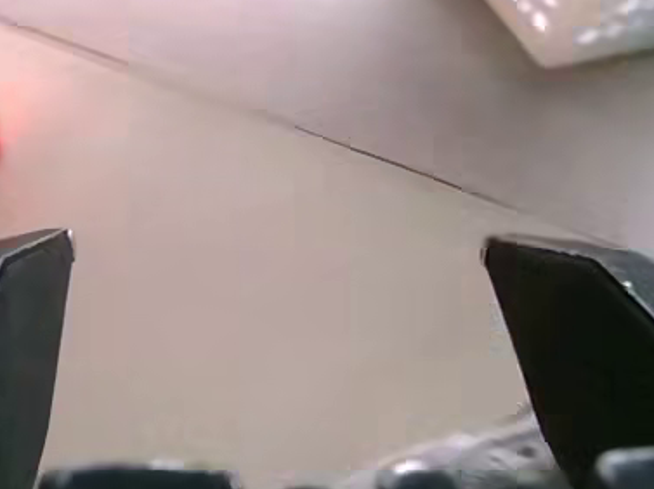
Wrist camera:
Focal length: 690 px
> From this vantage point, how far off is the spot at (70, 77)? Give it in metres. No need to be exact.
0.28
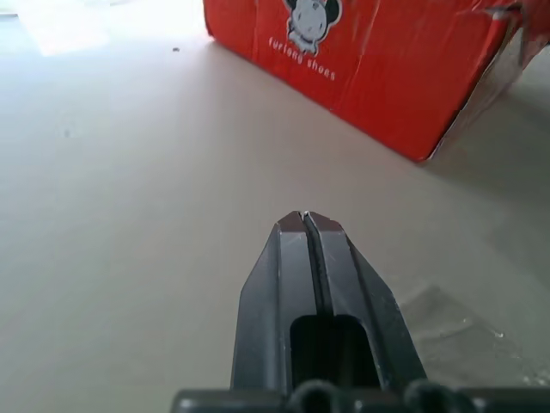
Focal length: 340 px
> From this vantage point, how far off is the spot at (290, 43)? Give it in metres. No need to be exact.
0.24
